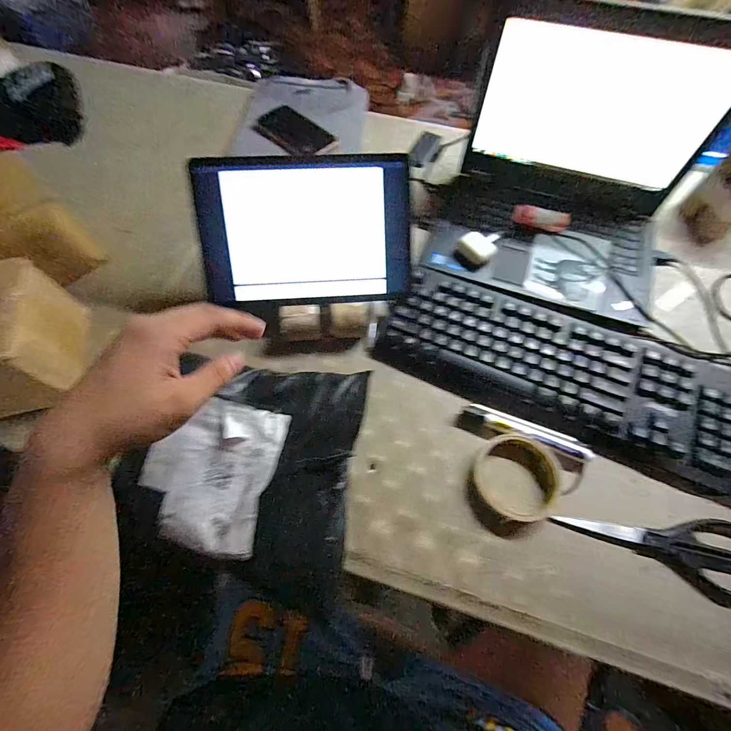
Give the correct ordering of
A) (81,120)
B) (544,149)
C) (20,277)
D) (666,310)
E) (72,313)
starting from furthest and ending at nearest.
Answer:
(81,120) → (544,149) → (666,310) → (72,313) → (20,277)

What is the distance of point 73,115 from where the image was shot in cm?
65.6

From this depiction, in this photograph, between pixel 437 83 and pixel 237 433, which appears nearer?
pixel 237 433

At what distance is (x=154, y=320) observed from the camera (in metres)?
0.230

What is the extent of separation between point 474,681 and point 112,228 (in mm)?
809

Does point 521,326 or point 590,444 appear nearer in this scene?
point 590,444

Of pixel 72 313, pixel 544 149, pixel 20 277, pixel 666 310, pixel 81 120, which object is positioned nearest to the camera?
pixel 20 277

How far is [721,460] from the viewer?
1.185 ft

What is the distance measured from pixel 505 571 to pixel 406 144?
66.4cm

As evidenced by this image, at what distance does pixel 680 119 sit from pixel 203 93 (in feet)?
2.590

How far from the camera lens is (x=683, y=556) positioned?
1.120 ft

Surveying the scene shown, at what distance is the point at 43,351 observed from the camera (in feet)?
1.215

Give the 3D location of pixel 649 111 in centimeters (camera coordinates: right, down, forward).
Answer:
(39.0, -34.9, 48.0)

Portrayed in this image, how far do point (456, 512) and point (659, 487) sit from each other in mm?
221

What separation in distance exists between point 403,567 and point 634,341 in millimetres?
372

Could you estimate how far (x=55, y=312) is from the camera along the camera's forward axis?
1.234 feet

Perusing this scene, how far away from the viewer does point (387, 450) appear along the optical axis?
15.33 inches

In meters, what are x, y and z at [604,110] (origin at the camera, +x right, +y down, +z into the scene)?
(0.344, -0.367, 0.504)

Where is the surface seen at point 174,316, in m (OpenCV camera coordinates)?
(-0.129, -0.033, 0.236)

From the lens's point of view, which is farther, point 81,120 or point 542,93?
point 81,120

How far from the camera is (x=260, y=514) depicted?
1.090 feet

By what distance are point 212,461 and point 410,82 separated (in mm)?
2753

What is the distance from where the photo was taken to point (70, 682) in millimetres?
231
